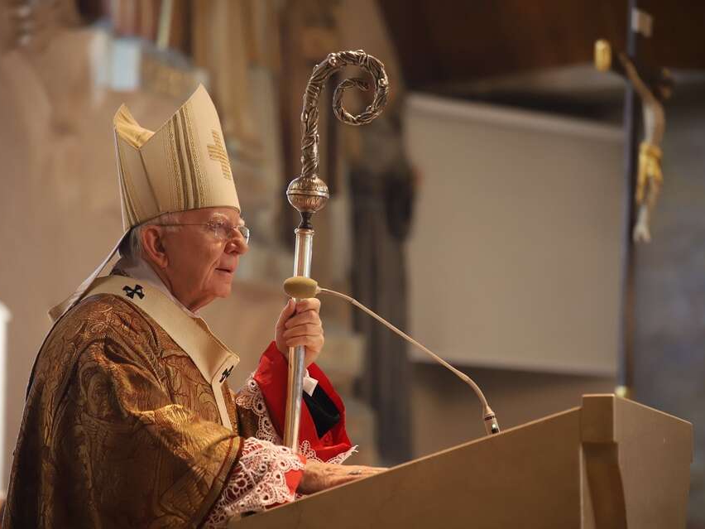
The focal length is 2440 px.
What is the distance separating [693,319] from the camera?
23.8m

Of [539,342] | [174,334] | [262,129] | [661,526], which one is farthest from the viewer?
[539,342]

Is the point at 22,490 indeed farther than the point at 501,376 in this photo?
No

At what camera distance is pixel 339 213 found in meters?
21.3

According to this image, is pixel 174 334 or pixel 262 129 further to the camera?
pixel 262 129

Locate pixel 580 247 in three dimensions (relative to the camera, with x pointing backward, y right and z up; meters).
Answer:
(-24.31, 2.27, 0.16)

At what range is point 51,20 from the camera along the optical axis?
1406 centimetres

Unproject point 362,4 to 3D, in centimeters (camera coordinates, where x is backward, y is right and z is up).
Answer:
(-2280, 9, 243)

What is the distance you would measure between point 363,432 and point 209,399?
14941mm

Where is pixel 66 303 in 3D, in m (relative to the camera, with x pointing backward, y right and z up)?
(-5.98, -0.70, -0.10)

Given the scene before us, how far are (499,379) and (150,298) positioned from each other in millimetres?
19255

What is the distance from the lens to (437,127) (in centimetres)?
2372

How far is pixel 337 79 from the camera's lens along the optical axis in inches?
840

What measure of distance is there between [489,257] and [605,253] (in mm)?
1420

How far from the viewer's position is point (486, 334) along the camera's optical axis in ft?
77.5

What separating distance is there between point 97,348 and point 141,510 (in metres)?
0.48

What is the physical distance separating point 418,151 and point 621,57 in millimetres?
9978

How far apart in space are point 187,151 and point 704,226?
17870 mm

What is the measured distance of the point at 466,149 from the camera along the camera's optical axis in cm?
2379

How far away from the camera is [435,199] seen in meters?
23.6

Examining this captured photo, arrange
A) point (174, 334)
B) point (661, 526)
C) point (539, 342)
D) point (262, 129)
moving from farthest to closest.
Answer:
point (539, 342) → point (262, 129) → point (174, 334) → point (661, 526)

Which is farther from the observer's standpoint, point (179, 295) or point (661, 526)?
point (179, 295)

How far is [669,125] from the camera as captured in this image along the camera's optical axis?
24.3 m
